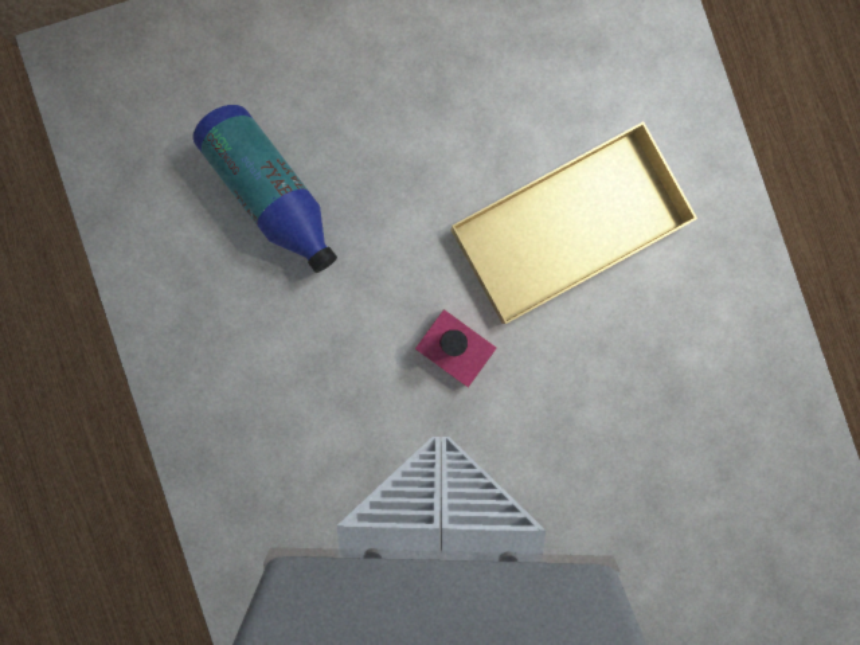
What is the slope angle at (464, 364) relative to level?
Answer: 0°
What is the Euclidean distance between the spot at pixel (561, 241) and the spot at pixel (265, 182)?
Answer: 33.6 centimetres
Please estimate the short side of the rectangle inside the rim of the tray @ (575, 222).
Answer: 12.3 centimetres
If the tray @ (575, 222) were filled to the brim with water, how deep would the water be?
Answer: 2.2 centimetres
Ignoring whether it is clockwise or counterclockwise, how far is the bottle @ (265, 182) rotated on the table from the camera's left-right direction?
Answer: 53°
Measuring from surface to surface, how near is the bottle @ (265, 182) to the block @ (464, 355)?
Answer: 13.0 centimetres
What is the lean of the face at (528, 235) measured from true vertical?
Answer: 90°
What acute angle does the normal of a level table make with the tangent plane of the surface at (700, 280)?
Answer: 90°
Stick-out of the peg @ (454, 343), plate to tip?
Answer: 4.1 centimetres
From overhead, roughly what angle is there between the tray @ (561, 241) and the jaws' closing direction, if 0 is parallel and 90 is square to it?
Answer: 30°
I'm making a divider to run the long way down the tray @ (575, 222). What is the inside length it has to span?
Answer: 24.7 centimetres
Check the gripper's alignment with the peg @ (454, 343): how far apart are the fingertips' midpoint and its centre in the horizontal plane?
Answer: 4.3 centimetres
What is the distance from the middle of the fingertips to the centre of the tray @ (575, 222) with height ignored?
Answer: 23.9 centimetres
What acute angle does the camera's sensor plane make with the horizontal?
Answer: 2°
